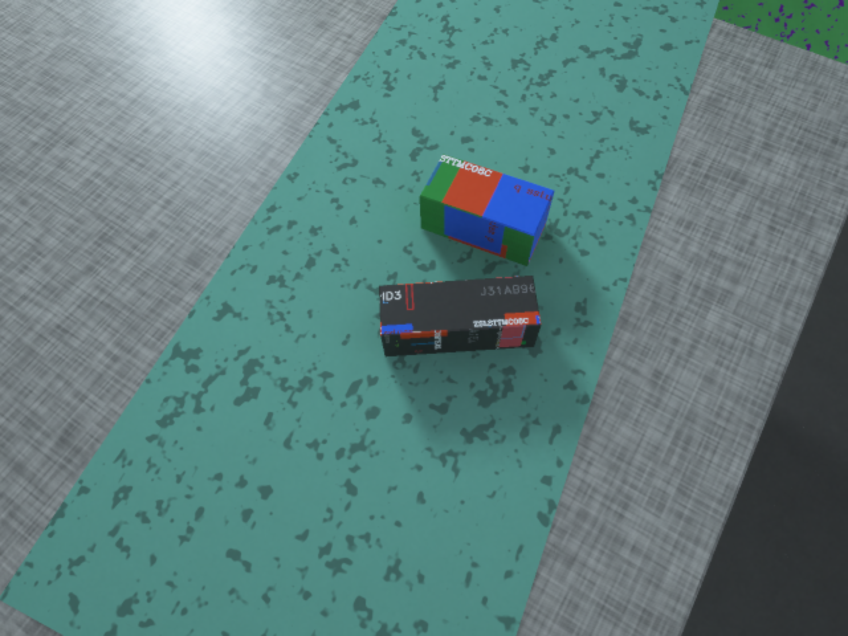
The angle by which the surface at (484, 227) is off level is 90 deg.
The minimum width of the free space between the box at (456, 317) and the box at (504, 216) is 2.4 centimeters.
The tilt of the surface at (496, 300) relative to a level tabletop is 0 deg.
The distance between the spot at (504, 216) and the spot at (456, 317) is 7.0 centimeters.
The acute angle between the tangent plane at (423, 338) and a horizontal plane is 88 deg.
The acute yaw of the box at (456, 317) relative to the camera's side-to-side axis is 4 deg.
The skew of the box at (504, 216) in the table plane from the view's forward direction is 63 deg.
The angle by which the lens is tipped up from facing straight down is 27 deg.
